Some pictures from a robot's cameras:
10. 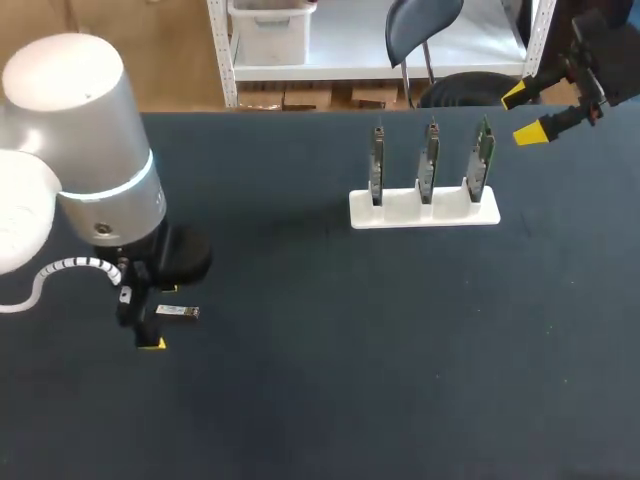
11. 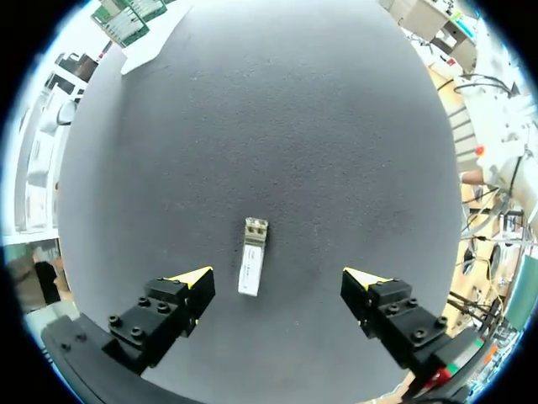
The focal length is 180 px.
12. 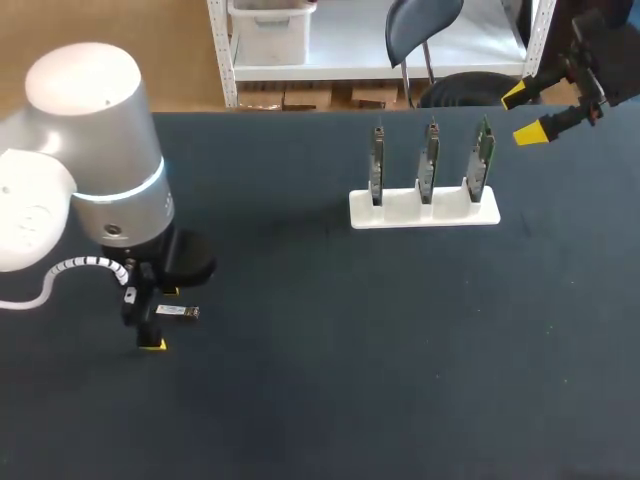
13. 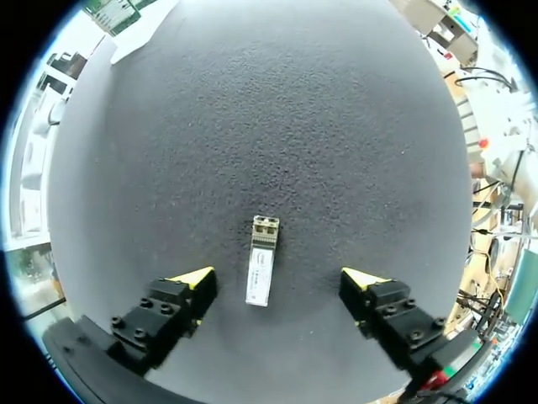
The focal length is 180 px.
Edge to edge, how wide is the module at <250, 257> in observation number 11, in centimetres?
Around 1.4 centimeters

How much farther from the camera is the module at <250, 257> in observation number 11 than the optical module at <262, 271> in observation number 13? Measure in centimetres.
2.1 centimeters

